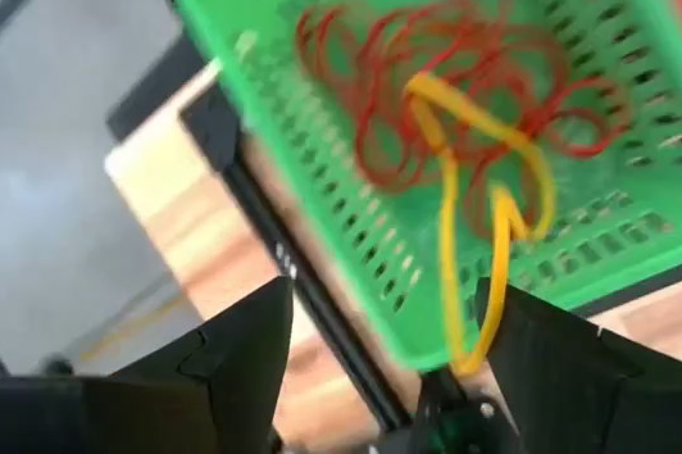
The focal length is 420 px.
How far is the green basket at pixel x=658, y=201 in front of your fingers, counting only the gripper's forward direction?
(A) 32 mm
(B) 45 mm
(A)
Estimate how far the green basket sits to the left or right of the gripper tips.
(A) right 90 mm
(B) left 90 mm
(A)
